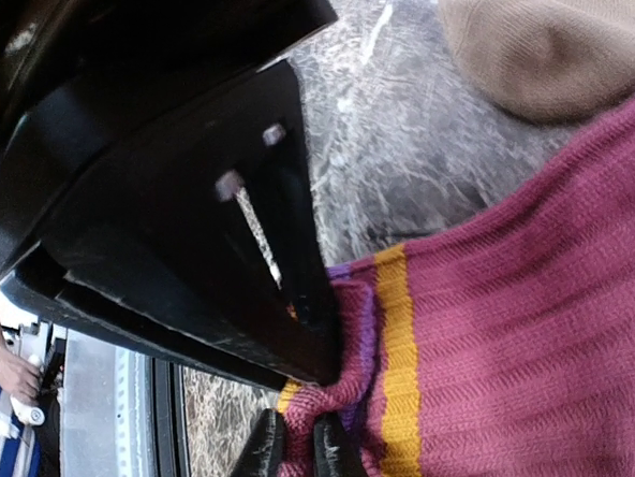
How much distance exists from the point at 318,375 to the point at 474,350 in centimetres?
3.5

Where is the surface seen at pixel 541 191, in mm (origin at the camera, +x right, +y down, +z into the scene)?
(47, -10, 67)

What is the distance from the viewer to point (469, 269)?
0.254ft

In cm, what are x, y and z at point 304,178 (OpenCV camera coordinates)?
(-0.3, -1.3, 8.2)

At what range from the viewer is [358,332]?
0.090 m

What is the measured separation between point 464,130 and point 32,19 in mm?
100

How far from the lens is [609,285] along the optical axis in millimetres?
54

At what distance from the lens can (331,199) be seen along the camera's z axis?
12.9 centimetres

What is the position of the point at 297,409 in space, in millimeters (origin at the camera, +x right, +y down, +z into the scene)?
(-4, 41, 82)

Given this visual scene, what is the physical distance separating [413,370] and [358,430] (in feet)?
0.068

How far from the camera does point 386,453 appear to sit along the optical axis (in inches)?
2.95

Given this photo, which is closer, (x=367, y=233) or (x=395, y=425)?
(x=395, y=425)

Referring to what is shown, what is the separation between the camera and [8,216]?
3.4cm

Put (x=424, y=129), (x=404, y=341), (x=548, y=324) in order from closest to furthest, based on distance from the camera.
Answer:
(x=548, y=324), (x=404, y=341), (x=424, y=129)

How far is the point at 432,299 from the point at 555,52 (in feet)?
0.216

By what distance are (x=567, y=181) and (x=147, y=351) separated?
93 millimetres

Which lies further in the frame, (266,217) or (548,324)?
(266,217)

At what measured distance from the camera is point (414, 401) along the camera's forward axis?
7.6 cm

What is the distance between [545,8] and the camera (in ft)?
0.206

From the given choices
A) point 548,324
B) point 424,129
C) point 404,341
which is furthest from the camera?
point 424,129

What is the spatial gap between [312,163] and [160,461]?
186 mm

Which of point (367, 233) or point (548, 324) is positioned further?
point (367, 233)

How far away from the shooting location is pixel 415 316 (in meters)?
0.084
